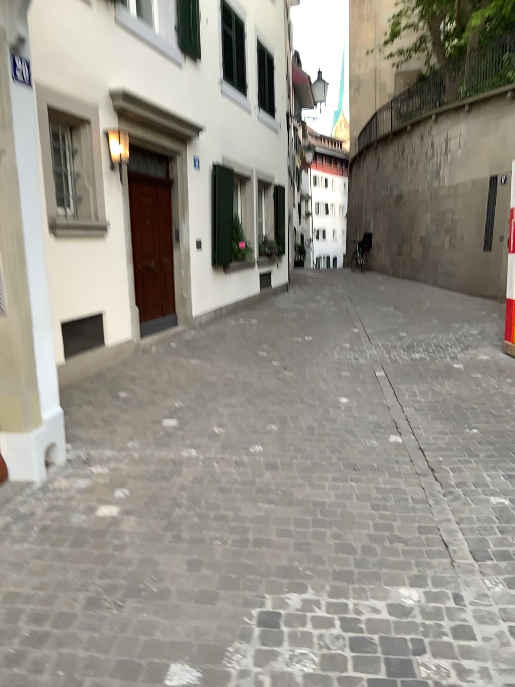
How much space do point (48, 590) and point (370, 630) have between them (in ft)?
4.32

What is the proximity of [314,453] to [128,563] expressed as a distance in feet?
5.28

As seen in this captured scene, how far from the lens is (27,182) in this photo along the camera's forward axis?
322 cm

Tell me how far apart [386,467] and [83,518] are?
6.04ft

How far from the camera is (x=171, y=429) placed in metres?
4.25

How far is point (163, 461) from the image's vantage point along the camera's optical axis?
3.67 m

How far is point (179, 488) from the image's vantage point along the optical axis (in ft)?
10.8

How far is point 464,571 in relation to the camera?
2.50 metres

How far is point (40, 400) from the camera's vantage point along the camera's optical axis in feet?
11.3

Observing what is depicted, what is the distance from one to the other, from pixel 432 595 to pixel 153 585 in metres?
1.16

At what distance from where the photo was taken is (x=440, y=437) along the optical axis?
13.4 ft

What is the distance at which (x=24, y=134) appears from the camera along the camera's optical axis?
3.15 meters

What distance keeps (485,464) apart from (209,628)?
218 centimetres

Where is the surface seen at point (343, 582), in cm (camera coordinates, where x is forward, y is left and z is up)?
(244, -36, -102)

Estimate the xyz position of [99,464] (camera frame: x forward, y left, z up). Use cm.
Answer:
(362, 101, -78)

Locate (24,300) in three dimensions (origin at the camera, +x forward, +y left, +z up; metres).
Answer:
(3.28, 1.34, 0.23)

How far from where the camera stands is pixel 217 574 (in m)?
2.50

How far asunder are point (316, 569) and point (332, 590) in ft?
0.52
